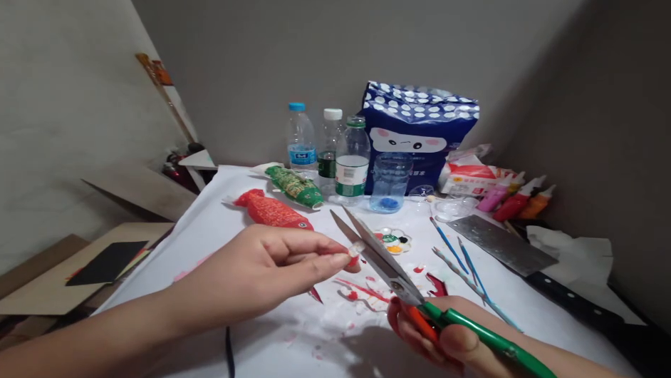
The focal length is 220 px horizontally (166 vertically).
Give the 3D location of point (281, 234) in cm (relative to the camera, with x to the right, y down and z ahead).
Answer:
(-3.5, 4.1, 14.7)

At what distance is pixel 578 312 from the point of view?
0.24 m

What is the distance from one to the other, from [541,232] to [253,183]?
618 mm

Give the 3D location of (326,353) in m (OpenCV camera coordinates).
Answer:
(-0.010, 0.236, 0.212)

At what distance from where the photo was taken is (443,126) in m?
0.40

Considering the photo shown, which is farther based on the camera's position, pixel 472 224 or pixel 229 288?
pixel 472 224

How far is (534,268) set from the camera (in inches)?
12.39

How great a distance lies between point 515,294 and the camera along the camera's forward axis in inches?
10.79

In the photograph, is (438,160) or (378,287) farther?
(438,160)

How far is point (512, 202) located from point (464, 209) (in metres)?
0.09

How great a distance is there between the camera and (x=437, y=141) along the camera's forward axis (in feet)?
1.41

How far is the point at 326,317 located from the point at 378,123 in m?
0.41

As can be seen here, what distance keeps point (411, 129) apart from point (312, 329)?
16.82 inches

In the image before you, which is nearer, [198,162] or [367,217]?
[367,217]

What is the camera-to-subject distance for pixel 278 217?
1.168 ft

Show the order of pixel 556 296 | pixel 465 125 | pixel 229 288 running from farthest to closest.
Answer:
1. pixel 465 125
2. pixel 556 296
3. pixel 229 288

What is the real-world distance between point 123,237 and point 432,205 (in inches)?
74.04

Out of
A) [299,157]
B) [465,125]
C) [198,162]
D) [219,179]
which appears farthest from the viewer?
[198,162]

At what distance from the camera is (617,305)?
9.73 inches

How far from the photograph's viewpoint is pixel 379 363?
0.655 feet

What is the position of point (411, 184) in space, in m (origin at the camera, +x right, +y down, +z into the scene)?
(0.173, -0.011, 0.500)

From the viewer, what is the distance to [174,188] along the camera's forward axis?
185.5 cm

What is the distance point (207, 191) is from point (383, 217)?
43.3 cm
